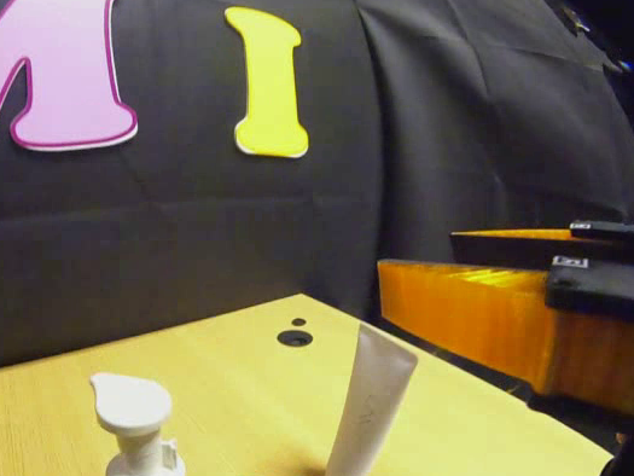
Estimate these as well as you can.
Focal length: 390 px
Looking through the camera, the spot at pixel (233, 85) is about 51.7 cm away.
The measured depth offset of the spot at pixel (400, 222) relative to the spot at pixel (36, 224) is 45.2 cm.
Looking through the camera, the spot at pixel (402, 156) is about 79.1 cm away.
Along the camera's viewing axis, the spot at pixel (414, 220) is 80.3 cm out.
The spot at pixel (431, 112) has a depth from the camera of 74.8 cm.
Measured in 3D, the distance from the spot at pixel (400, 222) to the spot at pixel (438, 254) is 10.7 cm.
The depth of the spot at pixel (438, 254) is 79.2 cm.
